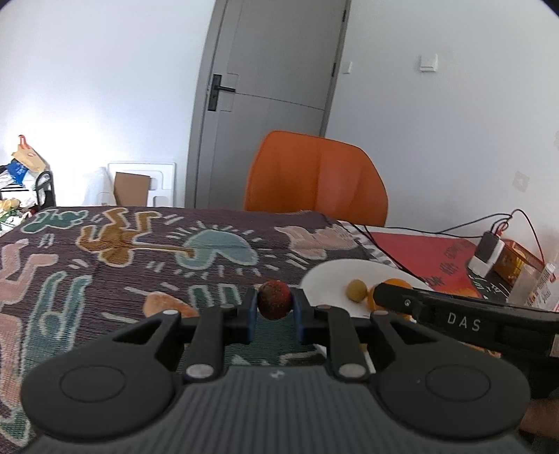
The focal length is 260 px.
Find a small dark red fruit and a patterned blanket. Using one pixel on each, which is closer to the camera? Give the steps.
Small dark red fruit: pixel (274, 293), depth ≈ 13.5 cm
Patterned blanket: pixel (80, 273), depth ≈ 24.8 cm
Comparison: 13.5 < 24.8
Answer: small dark red fruit
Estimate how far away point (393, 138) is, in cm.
107.9
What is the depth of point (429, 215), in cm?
89.8
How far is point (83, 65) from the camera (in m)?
1.010
